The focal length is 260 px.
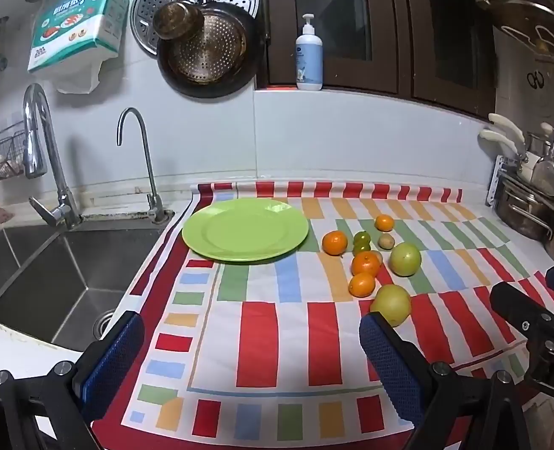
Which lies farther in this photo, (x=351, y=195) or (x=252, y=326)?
(x=351, y=195)

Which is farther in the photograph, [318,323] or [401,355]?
[318,323]

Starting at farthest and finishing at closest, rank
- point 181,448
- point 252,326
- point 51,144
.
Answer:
1. point 51,144
2. point 252,326
3. point 181,448

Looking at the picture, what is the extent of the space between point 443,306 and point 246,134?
1.670ft

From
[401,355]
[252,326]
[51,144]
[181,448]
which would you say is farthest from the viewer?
[51,144]

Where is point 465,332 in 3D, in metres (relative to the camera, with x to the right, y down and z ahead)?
(0.251, 0.133, 0.251)

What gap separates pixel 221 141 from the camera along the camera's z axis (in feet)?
1.858

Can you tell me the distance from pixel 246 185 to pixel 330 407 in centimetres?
49.1

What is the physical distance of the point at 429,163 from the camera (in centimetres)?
59.8

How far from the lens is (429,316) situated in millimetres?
283

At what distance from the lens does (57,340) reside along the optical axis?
42.3 centimetres

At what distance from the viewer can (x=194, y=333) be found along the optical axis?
0.266 meters

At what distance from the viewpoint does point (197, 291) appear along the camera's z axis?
1.078 ft

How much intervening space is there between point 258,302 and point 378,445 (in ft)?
0.720

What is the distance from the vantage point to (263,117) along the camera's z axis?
1.785 ft

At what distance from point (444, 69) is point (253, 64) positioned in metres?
0.545

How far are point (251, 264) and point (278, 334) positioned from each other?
134mm

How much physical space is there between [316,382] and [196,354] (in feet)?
0.421

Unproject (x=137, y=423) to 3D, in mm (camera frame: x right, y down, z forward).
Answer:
(-124, 181, 160)

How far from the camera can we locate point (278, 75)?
0.557 metres

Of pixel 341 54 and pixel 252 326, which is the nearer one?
pixel 252 326

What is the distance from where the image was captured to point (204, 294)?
32.4 cm

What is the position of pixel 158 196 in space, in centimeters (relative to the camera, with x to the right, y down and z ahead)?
(-25.9, -6.5, 52.8)
